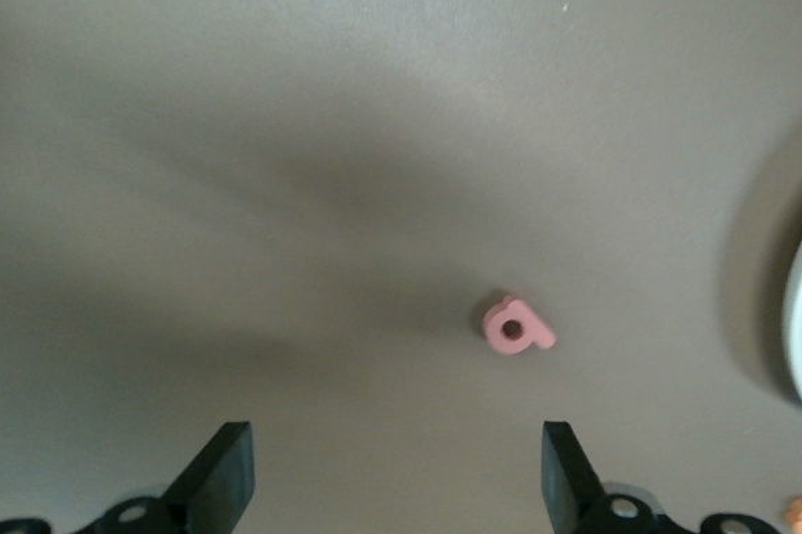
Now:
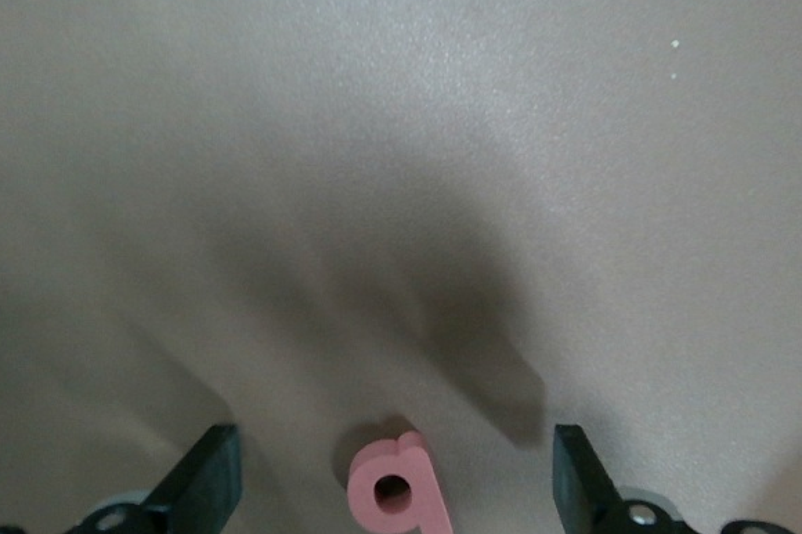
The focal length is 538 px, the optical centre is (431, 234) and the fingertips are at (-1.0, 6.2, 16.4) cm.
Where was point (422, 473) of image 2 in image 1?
[524, 312]
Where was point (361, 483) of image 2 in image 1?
[493, 332]
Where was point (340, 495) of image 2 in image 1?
[482, 344]
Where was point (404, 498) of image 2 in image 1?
[520, 329]
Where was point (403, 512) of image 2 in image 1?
[522, 337]
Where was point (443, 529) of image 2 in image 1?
[547, 336]
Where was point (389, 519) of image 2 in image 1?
[516, 343]
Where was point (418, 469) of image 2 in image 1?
[520, 311]
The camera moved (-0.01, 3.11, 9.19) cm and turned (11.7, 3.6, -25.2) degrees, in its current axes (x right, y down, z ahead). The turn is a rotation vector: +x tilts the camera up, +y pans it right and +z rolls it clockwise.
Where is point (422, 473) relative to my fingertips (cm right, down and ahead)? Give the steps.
Same point in image 1: (524, 312)
Lens distortion: small, but the point shifts too little to triangulate reliably
Estimated depth ≈ 14.5 cm
Right of the camera = (x - centre x) * depth / focal length = (422 - 431) * 14.5 / 538 = -0.2 cm
Down from the camera = (y - centre y) * depth / focal length = (473 - 234) * 14.5 / 538 = 6.4 cm
From the fingertips = (right, down, depth) - fingertips = (-0.2, 6.4, 14.5) - (-1.0, 6.2, 16.4) = (0.8, 0.2, -1.9) cm
Would closing now pinch that exact spot? yes
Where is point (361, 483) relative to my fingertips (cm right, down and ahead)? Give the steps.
Same point in image 1: (493, 332)
Lens distortion: small
Without the rotation = (493, 332) rotated by (-11.7, -3.6, 25.2) degrees = (388, 459)
Disparity in x = 388 - 361 = 27 px
Pixels from centre = 388 - 431 = -43 px
Depth = (focal length * move right - pixels from centre * move ahead) / disparity = (538 * (-0.01) - (-43) * 9.19) / 27 = (-5.38 - (-395.17)) / 27 = 389.79 / 27 = 14.4 cm
Right of the camera = (x - centre x) * depth / focal length = (361 - 431) * 14.4 / 538 = -1.9 cm
Down from the camera = (y - centre y) * depth / focal length = (483 - 234) * 14.4 / 538 = 6.7 cm
From the fingertips = (right, down, depth) - fingertips = (-1.9, 6.7, 14.4) - (-1.0, 6.2, 16.4) = (-0.9, 0.5, -2.0) cm
Would closing now pinch that exact spot? yes
